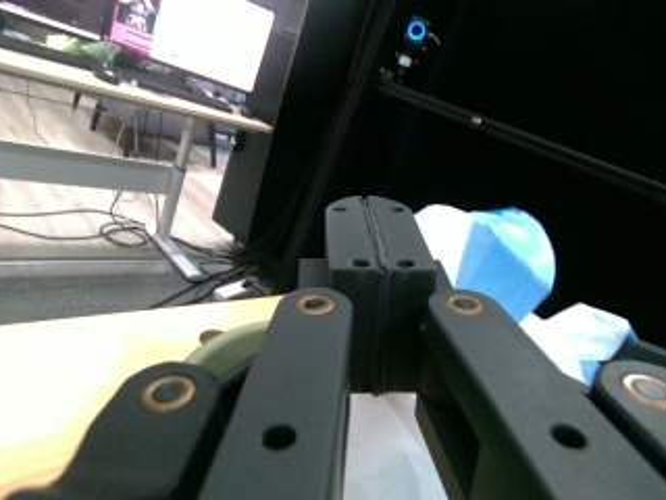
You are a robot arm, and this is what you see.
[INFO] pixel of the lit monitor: (198, 34)
